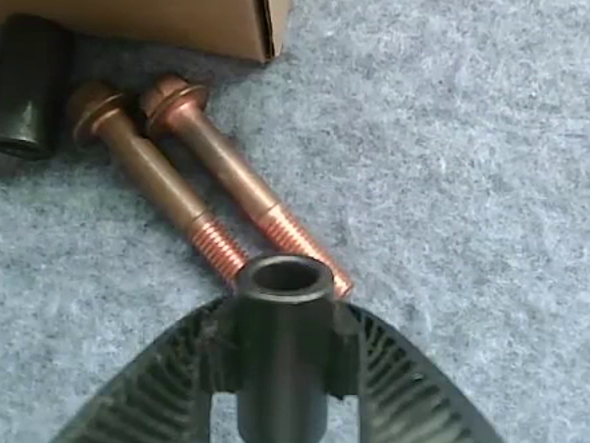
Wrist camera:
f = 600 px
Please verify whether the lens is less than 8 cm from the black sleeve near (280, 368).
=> No
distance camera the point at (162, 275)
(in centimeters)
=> Around 16.3 cm.
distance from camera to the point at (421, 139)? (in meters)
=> 0.167 m or so.
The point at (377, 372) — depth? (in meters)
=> 0.103 m from the camera.
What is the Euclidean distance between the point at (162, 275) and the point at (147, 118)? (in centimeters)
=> Estimated: 4.1 cm.
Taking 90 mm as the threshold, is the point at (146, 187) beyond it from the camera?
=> Yes
